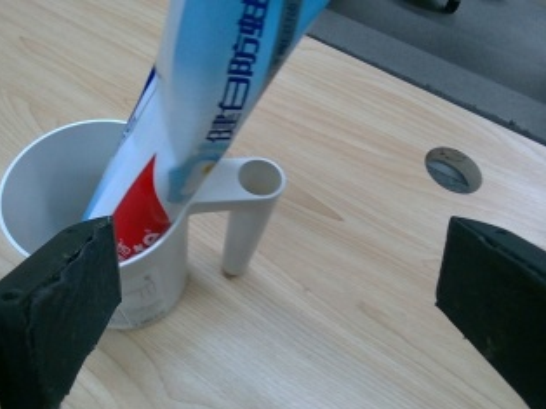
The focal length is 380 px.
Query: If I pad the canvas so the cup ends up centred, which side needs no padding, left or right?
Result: right
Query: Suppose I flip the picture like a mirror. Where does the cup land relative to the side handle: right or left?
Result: right
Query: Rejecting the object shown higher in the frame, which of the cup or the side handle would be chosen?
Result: the cup
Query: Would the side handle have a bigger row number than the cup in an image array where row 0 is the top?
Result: no
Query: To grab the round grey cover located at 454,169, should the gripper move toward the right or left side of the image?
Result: right
